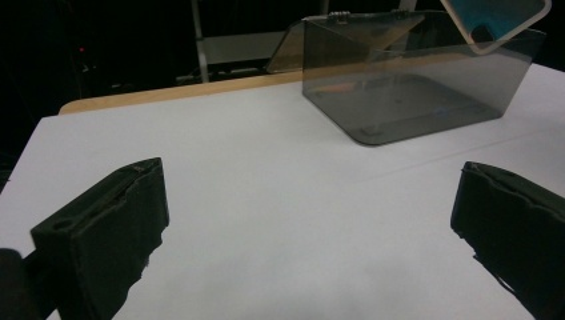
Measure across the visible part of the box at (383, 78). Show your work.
Physical size ≈ 25.7 cm
Opposite edges: (302, 81), (523, 74)
Size in pixels = √((523 - 302)² + (81 - 74)²) = 221 px
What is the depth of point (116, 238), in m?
0.07
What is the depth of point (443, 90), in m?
0.29
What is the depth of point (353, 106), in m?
0.30
